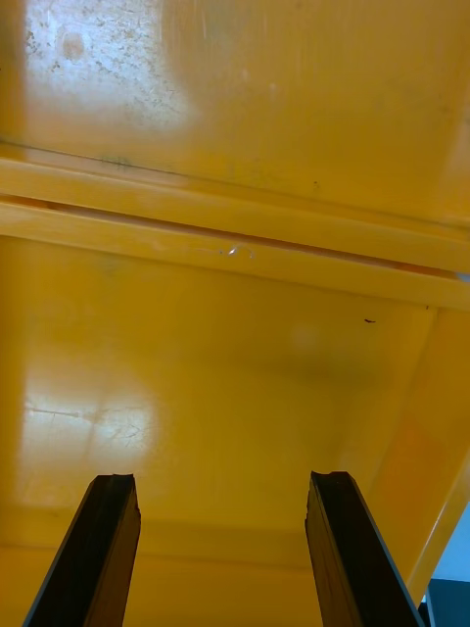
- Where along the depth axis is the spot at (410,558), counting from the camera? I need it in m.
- The depth is 0.259 m.
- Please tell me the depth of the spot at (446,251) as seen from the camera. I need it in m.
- 0.183 m, roughly.
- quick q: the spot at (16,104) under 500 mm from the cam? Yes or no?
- yes
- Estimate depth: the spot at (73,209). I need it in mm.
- The depth is 171 mm.
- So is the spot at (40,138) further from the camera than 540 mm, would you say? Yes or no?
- no
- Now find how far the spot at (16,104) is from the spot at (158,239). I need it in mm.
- approx 123 mm
